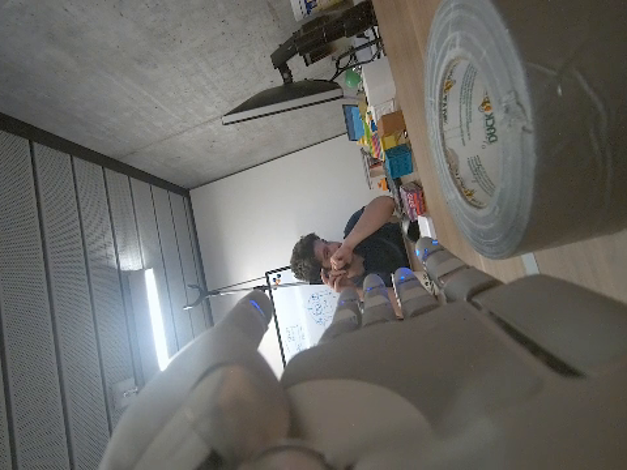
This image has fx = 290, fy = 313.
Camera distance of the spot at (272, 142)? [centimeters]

223.3

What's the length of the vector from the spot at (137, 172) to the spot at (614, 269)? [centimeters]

239.4

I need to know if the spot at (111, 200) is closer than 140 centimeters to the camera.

no

